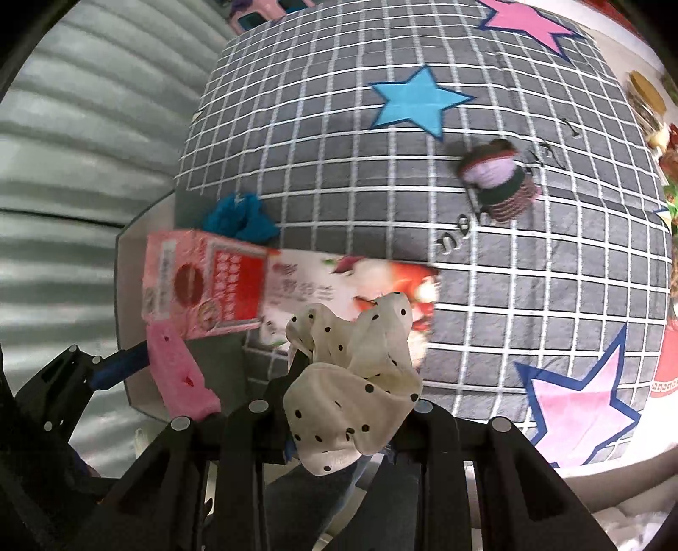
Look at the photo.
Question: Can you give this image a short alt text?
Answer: A robot gripper with a spotted scrunchie above a grey grid-patterned cloth decorated with stars.

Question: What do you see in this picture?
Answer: I see a cream scrunchie with black dots at my gripper, above a dark grey cloth with white grid lines and pink and blue stars, with a red and pink box in a bin, a printed card and a few small fabric items nearby.

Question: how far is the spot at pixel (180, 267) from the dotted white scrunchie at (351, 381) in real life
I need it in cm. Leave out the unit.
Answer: 14.8

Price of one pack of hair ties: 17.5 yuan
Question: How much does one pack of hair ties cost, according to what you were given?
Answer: One pack of hair ties costs 17.5 yuan.

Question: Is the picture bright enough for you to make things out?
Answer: Yes, the scene is well lit, though the gripper parts along the bottom look very dark.

